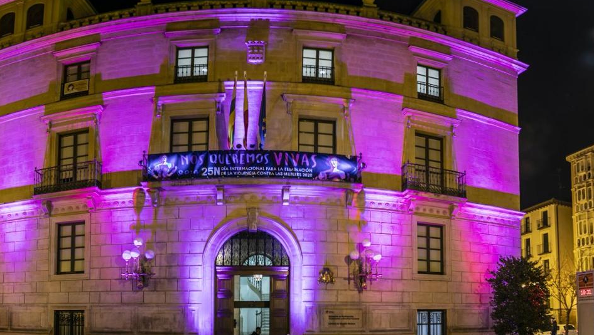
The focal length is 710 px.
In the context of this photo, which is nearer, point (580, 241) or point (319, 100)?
point (319, 100)

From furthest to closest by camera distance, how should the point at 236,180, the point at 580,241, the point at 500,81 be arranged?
the point at 580,241
the point at 500,81
the point at 236,180

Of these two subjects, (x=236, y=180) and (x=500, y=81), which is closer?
(x=236, y=180)

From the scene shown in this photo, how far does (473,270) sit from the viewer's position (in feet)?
98.2

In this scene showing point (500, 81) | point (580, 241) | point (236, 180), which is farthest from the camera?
point (580, 241)

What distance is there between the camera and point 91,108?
28.1 m

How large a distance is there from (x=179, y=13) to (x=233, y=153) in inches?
253

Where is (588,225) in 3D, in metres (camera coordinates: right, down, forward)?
(26.12, 5.22, 64.74)

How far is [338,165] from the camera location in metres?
26.3

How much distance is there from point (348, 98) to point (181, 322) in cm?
1057

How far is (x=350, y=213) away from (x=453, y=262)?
5.35m

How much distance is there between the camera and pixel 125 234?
26.9 meters

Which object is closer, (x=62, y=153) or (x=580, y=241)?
(x=62, y=153)

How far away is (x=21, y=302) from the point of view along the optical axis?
2858cm

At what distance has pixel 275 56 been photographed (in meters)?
27.6

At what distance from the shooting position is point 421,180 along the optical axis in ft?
94.7

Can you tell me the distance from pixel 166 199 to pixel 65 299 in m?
5.87

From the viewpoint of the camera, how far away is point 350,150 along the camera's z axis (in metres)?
27.4

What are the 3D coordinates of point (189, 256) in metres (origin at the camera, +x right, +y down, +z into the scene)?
(-3.98, 3.33, 26.15)

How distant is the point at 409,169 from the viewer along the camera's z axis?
2826 cm

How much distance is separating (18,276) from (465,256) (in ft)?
61.0

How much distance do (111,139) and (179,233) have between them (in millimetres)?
4851

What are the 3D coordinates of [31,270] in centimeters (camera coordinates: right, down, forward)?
(-1087, 423, 2856)
